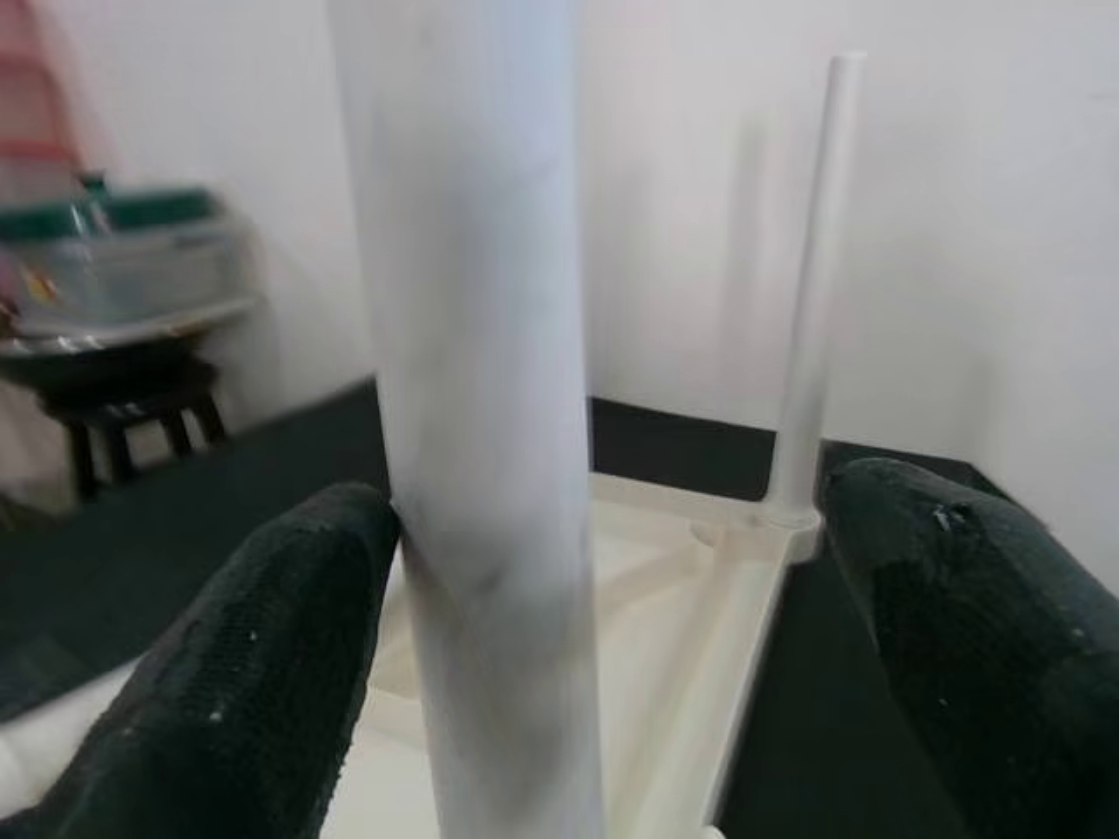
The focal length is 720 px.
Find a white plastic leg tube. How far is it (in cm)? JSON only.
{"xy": [476, 271], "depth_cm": 8.0}
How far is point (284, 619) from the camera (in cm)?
6.7
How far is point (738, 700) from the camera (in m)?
0.39
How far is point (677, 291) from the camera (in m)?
0.84
